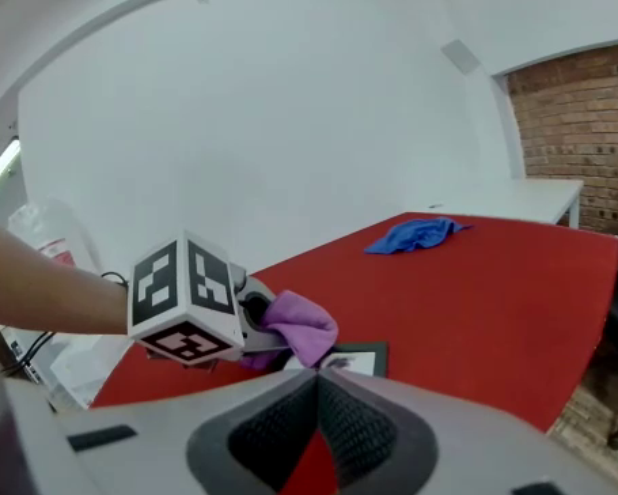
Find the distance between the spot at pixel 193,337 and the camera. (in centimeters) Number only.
12.7
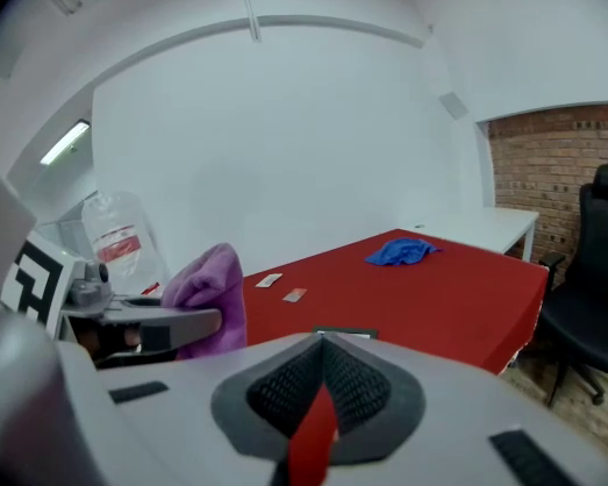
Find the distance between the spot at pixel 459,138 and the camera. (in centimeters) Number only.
94.4
